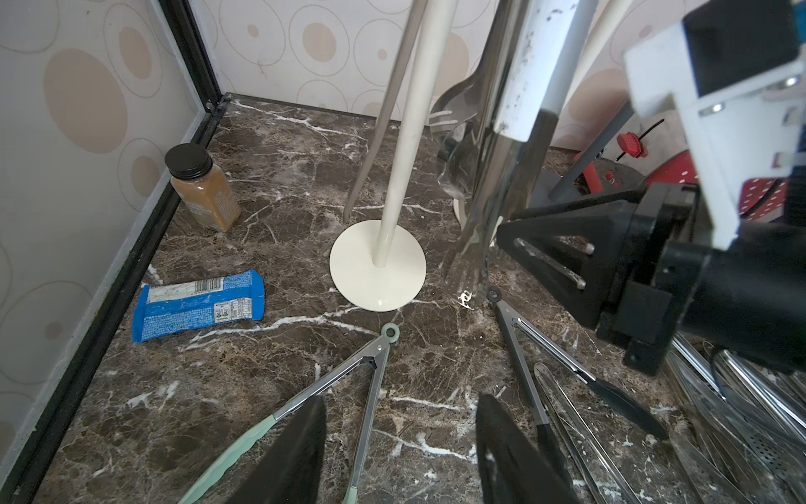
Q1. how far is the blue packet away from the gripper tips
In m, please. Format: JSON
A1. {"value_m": 0.327}

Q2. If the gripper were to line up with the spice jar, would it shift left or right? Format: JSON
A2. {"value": "left"}

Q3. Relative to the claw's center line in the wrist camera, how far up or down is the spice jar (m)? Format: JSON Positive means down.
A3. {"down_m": -0.008}

